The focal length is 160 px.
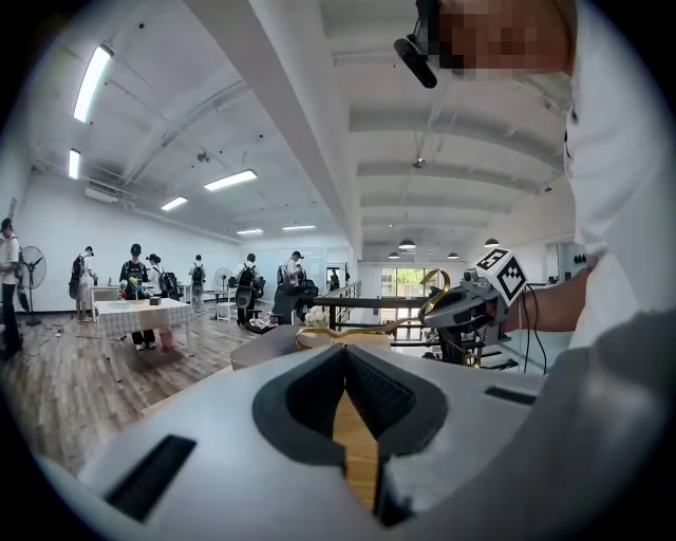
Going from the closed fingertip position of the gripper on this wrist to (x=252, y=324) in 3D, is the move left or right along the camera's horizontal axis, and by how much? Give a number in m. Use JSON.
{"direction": "left", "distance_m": 1.242}

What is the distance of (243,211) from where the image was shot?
5270 millimetres

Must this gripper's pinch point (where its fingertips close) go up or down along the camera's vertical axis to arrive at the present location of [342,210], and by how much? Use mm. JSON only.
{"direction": "up", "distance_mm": 875}

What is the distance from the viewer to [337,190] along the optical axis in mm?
1726

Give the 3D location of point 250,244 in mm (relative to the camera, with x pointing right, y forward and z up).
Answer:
(-3542, 5856, 908)

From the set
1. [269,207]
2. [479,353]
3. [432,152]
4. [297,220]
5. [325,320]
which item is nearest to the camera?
[325,320]

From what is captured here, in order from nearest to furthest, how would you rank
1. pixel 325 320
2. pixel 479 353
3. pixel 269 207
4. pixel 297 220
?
pixel 325 320 < pixel 479 353 < pixel 269 207 < pixel 297 220

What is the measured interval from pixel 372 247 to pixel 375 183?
2.54 meters

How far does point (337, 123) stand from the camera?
149.7 centimetres

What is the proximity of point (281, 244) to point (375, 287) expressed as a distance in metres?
3.88

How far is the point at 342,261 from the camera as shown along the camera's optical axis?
571.7 centimetres

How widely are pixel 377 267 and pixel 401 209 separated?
225.0 centimetres

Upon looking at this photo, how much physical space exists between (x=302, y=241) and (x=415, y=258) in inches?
170.16

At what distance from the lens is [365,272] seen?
230.86 inches

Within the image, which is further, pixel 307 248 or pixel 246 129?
pixel 307 248

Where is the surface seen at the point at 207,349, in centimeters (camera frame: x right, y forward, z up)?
(-207.1, 191.6, -128.6)

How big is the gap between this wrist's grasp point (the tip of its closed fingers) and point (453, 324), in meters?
0.20

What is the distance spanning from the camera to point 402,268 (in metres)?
5.76

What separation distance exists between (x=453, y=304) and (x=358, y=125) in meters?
2.97

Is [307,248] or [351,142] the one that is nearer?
[351,142]

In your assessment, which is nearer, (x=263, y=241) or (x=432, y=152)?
(x=432, y=152)

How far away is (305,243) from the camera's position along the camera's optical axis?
5832 millimetres

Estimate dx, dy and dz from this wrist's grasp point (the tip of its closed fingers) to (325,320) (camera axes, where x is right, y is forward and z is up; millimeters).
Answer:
(-85, 743, -242)

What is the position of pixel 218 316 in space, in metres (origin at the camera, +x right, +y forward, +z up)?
(-3.069, 3.369, -1.242)

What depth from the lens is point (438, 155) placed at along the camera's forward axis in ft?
8.86

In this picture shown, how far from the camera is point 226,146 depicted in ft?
7.47

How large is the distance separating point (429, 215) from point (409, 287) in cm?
276.4
